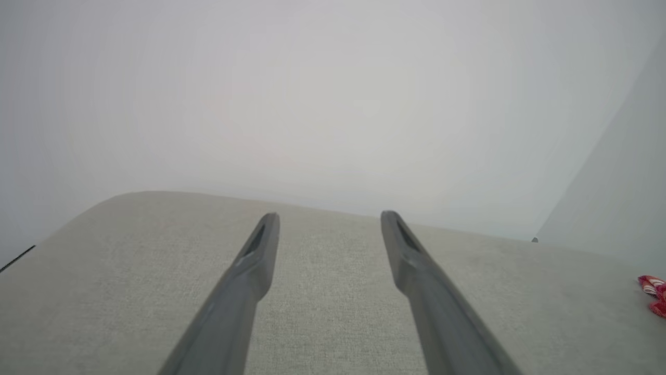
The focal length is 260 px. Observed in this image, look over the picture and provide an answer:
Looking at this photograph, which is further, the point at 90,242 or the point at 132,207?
the point at 132,207

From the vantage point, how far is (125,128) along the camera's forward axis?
52.7 cm

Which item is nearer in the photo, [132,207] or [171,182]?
[132,207]

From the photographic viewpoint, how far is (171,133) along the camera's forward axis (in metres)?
0.54

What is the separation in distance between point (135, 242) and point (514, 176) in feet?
2.65

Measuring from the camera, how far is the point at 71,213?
0.60 m

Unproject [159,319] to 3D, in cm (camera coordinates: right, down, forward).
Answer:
(-15.2, 12.5, 22.2)

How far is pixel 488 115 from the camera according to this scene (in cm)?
58.2

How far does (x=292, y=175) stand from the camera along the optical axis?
1.958ft

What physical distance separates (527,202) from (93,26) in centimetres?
107.2

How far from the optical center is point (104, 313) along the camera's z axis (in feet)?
0.72

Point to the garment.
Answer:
[662, 294]

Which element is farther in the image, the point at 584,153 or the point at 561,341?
the point at 584,153

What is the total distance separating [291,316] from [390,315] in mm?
102

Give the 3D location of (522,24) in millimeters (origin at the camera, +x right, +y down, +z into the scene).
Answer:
(377, -303, 484)

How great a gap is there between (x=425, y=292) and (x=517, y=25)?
2.078 ft

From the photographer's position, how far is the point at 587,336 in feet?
0.90

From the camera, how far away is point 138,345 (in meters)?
0.20
